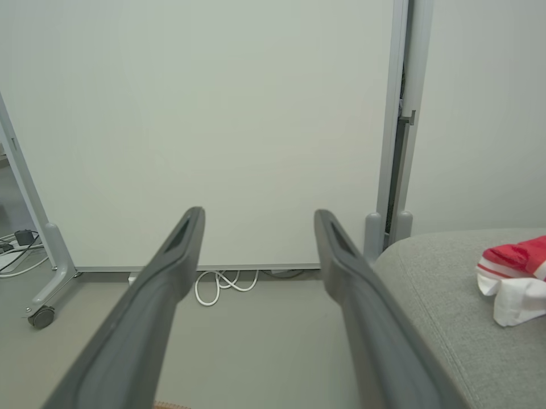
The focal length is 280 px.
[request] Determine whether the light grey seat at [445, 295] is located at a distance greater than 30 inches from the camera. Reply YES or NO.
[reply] NO
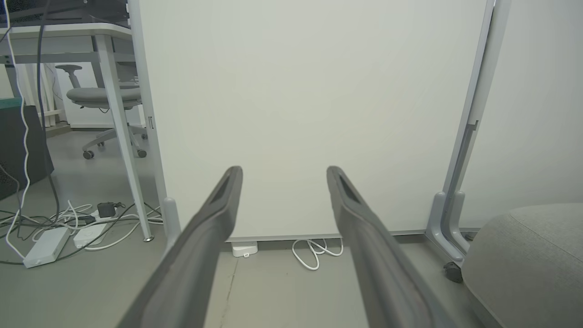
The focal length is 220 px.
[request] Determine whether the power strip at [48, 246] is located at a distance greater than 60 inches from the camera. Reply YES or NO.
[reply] NO
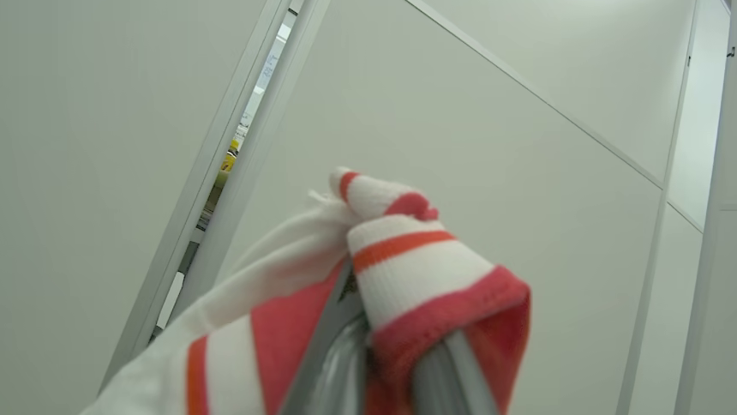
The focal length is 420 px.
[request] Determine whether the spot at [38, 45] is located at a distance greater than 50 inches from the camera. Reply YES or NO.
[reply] NO
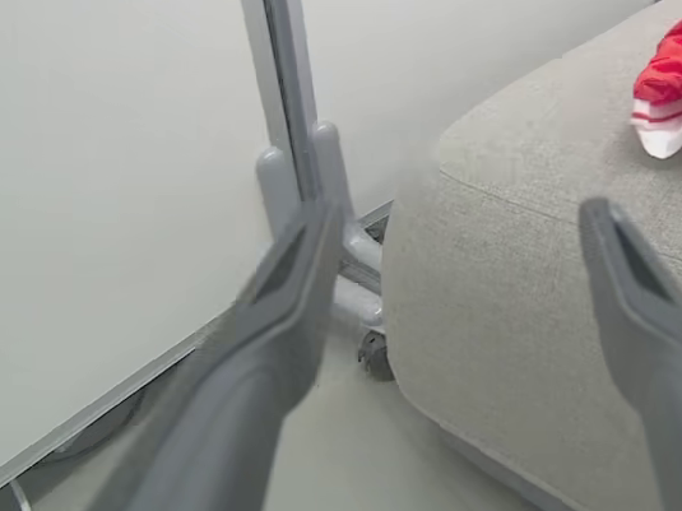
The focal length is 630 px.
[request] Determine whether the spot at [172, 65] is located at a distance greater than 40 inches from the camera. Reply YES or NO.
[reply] NO
